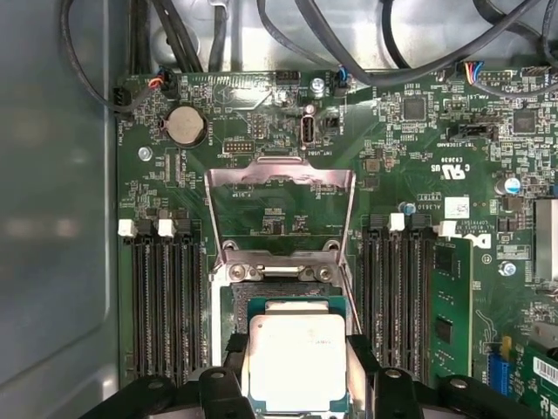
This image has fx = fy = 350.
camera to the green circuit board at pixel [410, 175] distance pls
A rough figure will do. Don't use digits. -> One hundred eighty-five millimetres
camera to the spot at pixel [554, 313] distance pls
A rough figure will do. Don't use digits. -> One hundred eighty-two millimetres
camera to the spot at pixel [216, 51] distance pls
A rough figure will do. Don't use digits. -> Two hundred two millimetres
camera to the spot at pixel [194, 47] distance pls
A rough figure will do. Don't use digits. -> Two hundred four millimetres
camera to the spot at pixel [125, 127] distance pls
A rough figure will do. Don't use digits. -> One hundred ninety millimetres
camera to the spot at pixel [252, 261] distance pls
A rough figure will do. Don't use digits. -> One hundred eighty-three millimetres
